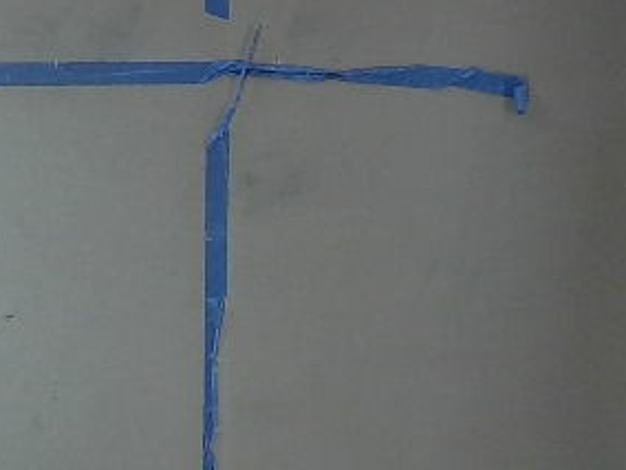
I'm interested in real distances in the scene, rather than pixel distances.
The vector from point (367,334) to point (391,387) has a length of 2.8 centimeters.
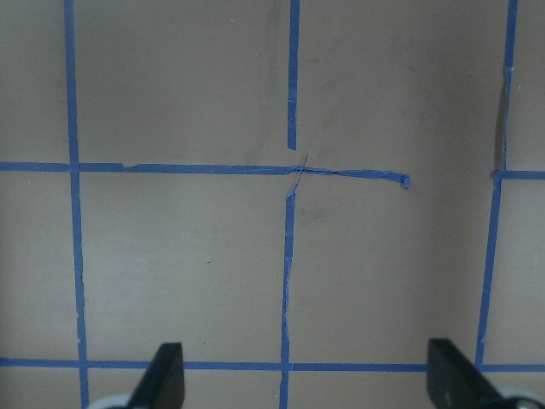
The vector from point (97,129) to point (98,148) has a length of 2.1 centimeters.
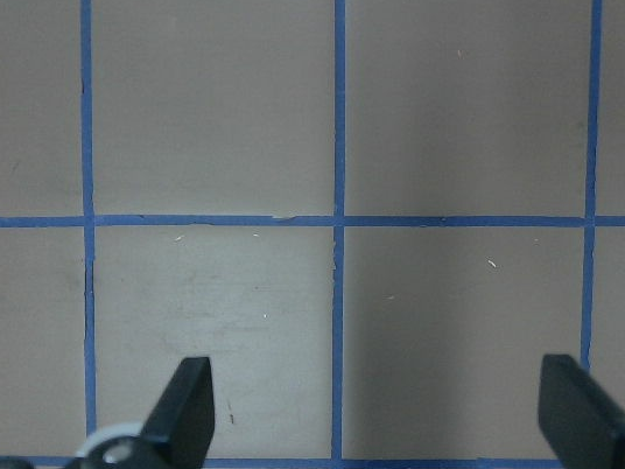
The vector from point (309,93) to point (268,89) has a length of 3.9 centimeters.
